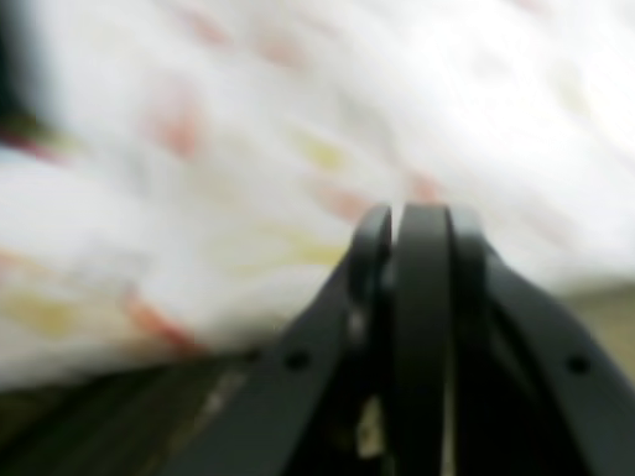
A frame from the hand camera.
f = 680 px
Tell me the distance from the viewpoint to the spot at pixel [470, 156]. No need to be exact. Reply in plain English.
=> Roughly 0.17 metres.
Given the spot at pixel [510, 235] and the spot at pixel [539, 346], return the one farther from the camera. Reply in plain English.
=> The spot at pixel [510, 235] lies farther out.
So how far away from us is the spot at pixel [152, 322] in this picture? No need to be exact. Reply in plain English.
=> 0.19 metres from the camera.
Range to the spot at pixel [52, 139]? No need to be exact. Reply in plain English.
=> The depth is 0.19 metres.
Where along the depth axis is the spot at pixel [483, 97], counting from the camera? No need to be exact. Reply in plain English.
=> I'd estimate 0.16 metres.
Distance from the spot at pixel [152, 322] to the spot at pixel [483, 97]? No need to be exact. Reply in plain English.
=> About 0.10 metres, straight-line.
